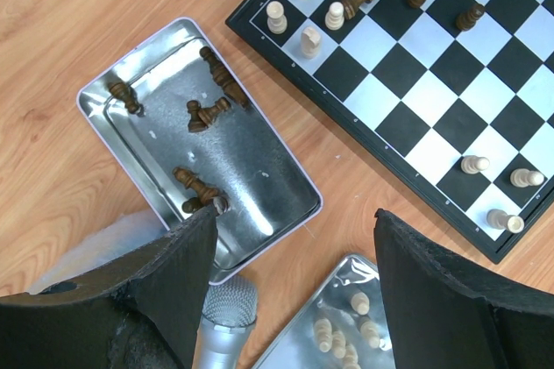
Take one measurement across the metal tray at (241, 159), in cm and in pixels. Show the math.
Real size: about 20.1 cm
Opposite edges: (129, 53), (270, 245)
Size in pixels = sqrt((270 - 129)^2 + (245 - 53)^2) = 238 px
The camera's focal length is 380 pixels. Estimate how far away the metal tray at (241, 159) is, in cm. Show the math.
Depth = focal length * real size / size in pixels = 380 * 20.1 / 238 = 32.1 cm
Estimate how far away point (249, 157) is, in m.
0.344
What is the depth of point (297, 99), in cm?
34.7
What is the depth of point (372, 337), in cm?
33.4
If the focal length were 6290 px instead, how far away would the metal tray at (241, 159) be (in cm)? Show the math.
Depth = focal length * real size / size in pixels = 6290 * 20.1 / 238 = 531.2 cm
